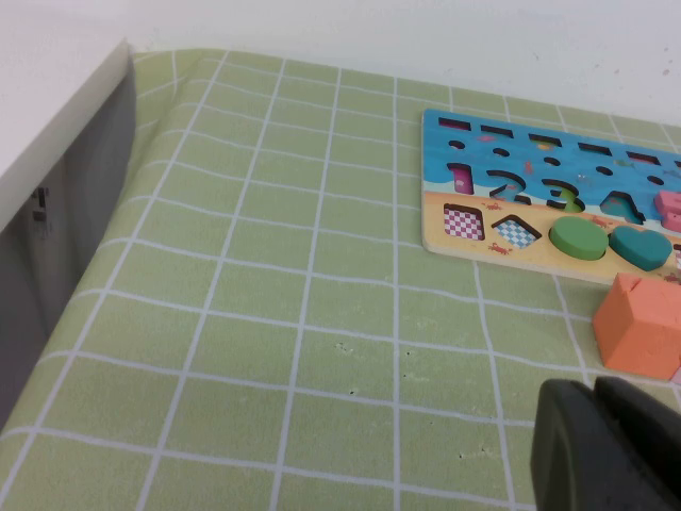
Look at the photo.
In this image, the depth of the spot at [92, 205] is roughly 646 millimeters.
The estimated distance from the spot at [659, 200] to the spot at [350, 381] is 280 millimeters.
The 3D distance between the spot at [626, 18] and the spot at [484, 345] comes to 358 millimeters.
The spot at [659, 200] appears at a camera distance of 449 millimeters.
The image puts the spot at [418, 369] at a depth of 309 millimeters.
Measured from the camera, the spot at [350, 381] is 297 millimeters away.
